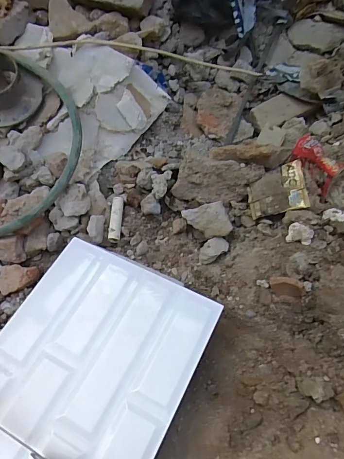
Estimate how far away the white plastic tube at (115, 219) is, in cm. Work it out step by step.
Edges: (118, 196), (113, 242)
Real size ≈ 9.0 cm
Size in the image = sqrt((118 - 113)^2 + (242 - 196)^2) = 46 px
Focal length ≈ 350 px
Depth = focal length * real size / size in the image = 350 * 9.0 / 46 = 68.5 cm
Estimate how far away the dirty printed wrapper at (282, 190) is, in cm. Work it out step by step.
Edges: (248, 196), (305, 182)
Real size ≈ 10.8 cm
Size in the image = sqrt((305 - 248)^2 + (196 - 182)^2) = 59 px
Depth = focal length * real size / size in the image = 350 * 10.8 / 59 = 64.1 cm
